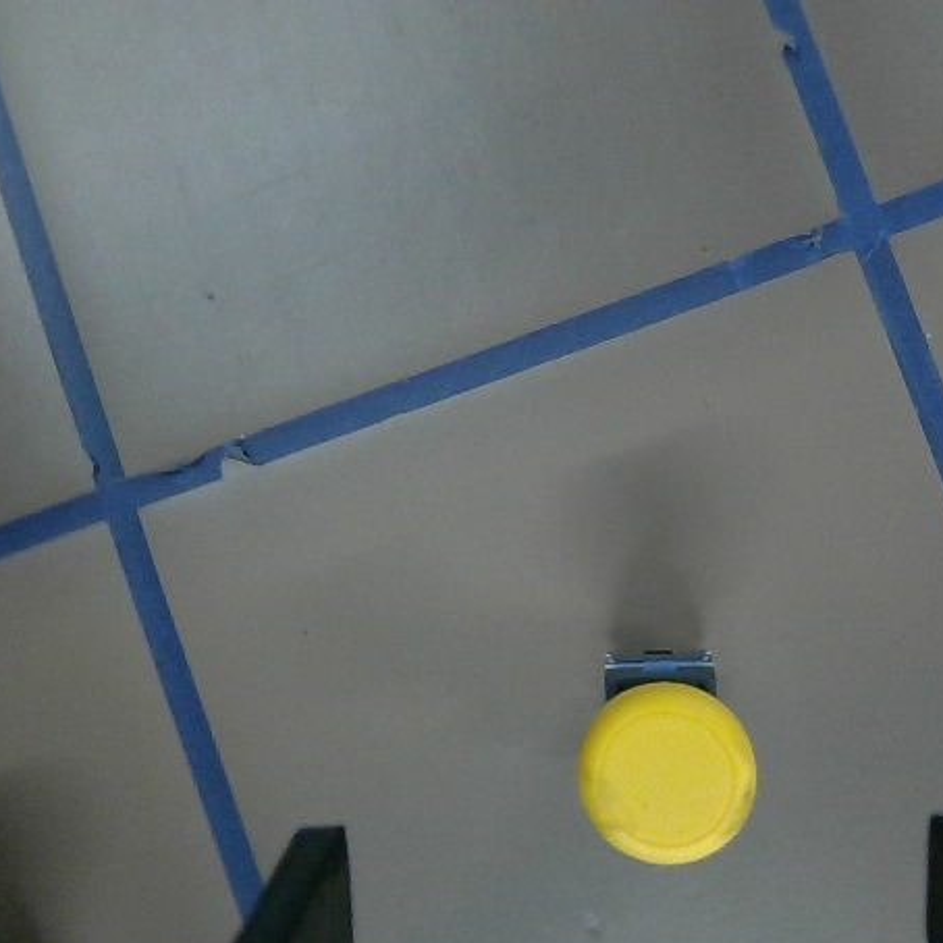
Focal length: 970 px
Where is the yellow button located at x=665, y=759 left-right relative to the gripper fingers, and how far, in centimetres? right: 1.3
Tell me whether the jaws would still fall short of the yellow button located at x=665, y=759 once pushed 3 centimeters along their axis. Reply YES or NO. YES
